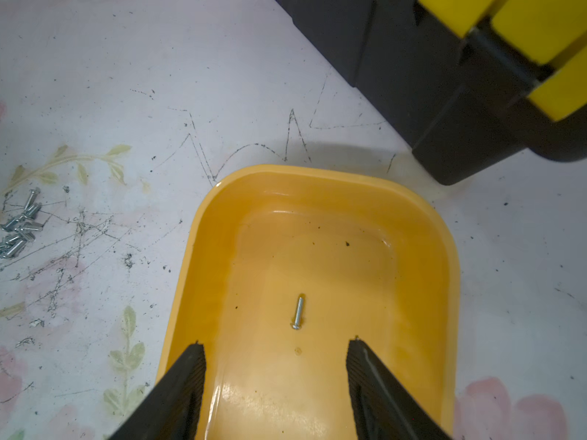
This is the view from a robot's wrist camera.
Tool tip moves 2 inches along its heading. Still short of the storage box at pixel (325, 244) afterwards? Yes or no?
Answer:
yes
Relative to my gripper, is the storage box on the left or the right?
Answer:
right
